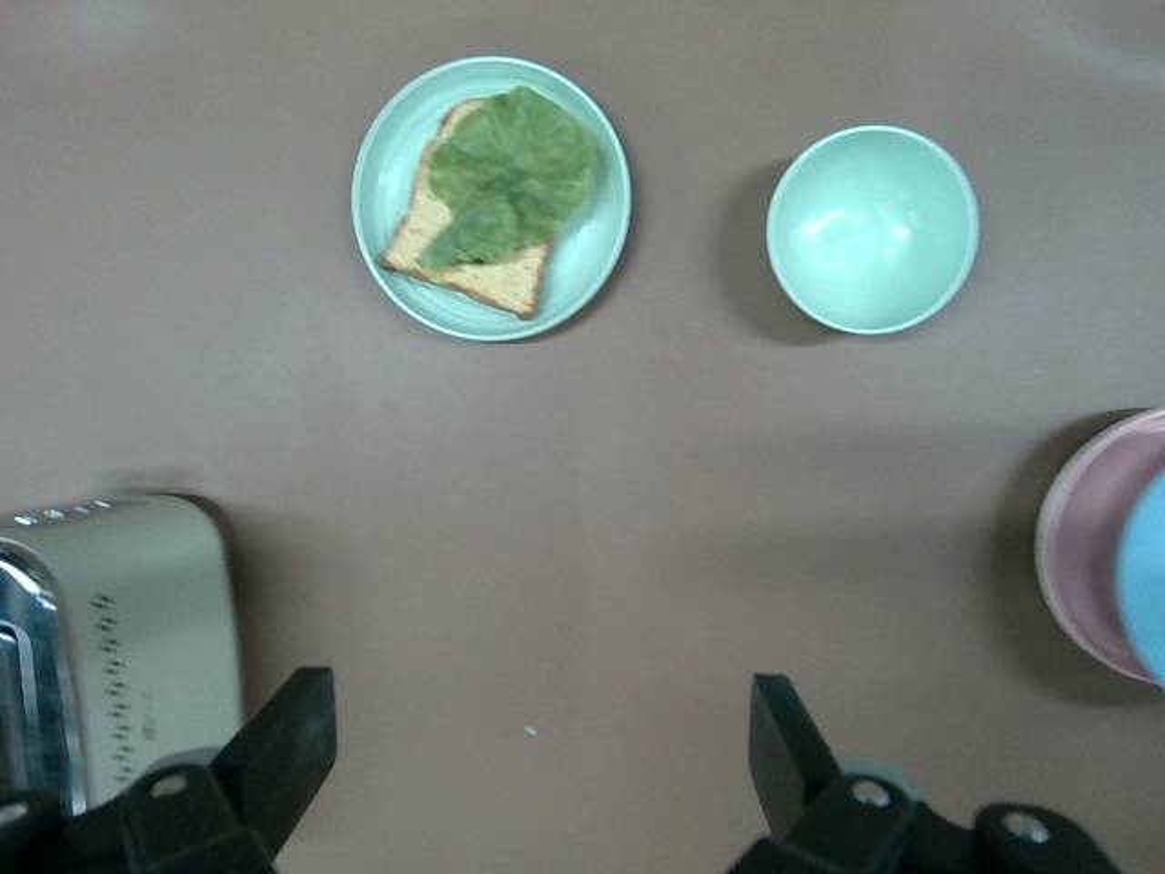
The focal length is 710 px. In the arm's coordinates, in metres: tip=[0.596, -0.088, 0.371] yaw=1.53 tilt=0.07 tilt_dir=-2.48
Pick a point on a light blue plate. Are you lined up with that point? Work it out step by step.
Light blue plate: at (588, 246)
Where the gripper would land: (597, 509)
Gap right in the image ≈ -0.002 m
Gap up in the image ≈ 0.193 m
Image right, in the arm's axes = (cos(yaw), sin(yaw)) = (cos(1.53), sin(1.53)) = (0.041, 0.999)
Image up, in the arm's axes = (-sin(yaw), cos(yaw)) = (-0.999, 0.041)
Move = gap right * image right + gap up * image up = -0.002 * (0.041, 0.999) + 0.193 * (-0.999, 0.041) = (-0.193, 0.006) m
Goal = tip + move = (0.596, -0.088) + (-0.193, 0.006) = (0.403, -0.082) m
Length of the move = sqrt((-0.193)^2 + 0.006^2) = 0.193 m
Lined up (within 0.02 m)? 0.193 >= 0.02, so no
